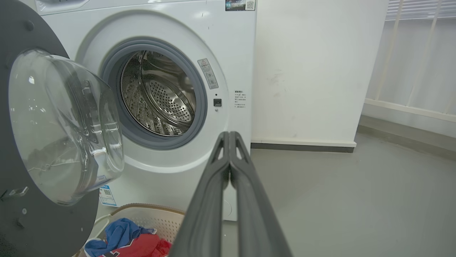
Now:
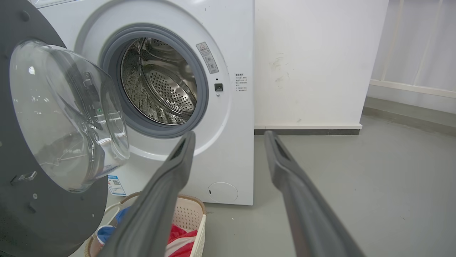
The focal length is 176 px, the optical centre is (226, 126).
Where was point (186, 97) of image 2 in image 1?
[184, 108]
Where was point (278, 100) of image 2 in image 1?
[275, 115]
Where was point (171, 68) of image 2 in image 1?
[171, 79]
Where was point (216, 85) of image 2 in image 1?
[215, 100]
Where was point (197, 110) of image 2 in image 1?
[195, 124]
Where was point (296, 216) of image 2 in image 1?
on the gripper
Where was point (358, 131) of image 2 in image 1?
[352, 149]
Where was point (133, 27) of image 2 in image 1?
[136, 40]
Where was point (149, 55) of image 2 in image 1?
[150, 65]
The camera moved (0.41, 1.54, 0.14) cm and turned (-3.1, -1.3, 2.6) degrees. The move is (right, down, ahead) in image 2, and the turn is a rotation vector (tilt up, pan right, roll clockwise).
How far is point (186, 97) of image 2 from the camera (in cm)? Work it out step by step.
In image 1: (184, 108)
Lens distortion: small
With the camera's turn undone = (184, 108) rotated by (3.1, 1.3, -2.6) degrees = (187, 100)
Disparity in y = 100 - 97 = 3 px, too small to triangulate
Depth ≈ 91.8 cm
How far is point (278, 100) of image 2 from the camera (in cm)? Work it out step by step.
In image 1: (275, 115)
Lens distortion: small
With the camera's turn undone = (275, 115) rotated by (3.1, 1.3, -2.6) degrees = (279, 103)
Disparity in y = 103 - 100 = 3 px, too small to triangulate
Depth ≈ 107.4 cm
